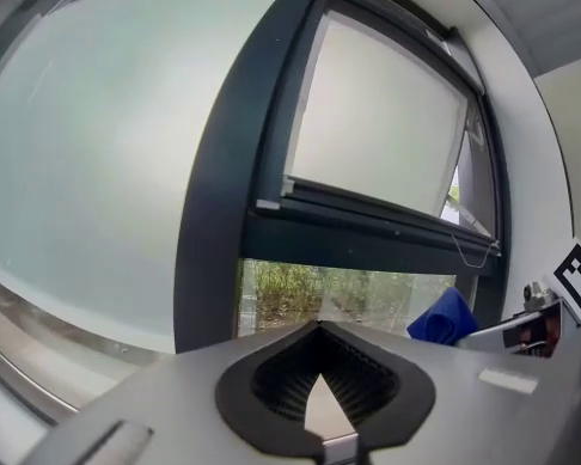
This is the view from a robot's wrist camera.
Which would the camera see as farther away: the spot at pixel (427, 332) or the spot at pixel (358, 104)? the spot at pixel (358, 104)
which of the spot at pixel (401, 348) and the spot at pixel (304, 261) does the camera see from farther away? the spot at pixel (304, 261)
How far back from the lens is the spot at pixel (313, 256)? 0.279 m
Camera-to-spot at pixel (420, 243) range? 0.318 m
